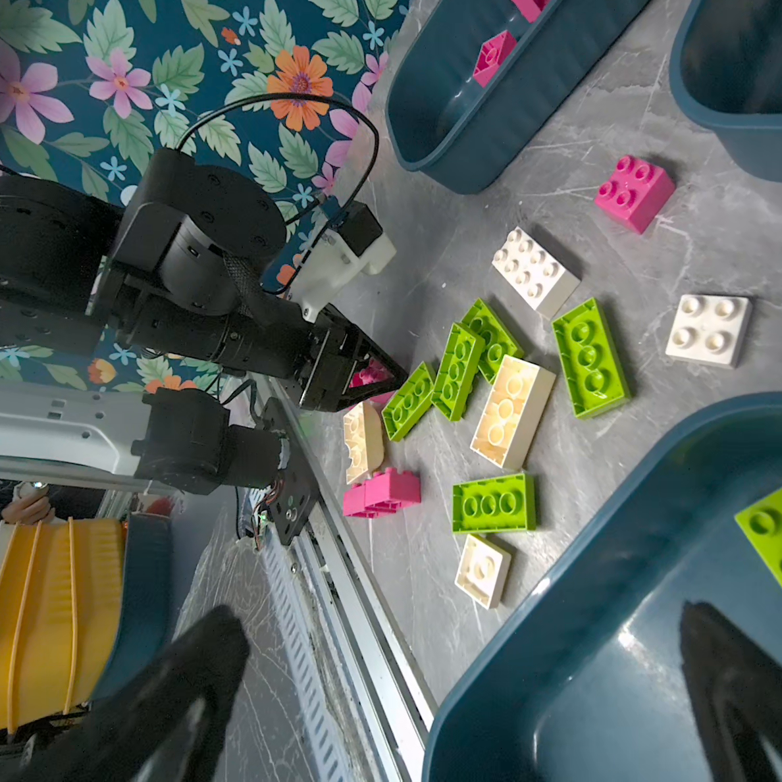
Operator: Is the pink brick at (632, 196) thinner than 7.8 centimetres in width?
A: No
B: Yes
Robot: B: Yes
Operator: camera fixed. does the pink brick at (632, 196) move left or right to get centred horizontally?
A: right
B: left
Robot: B: left
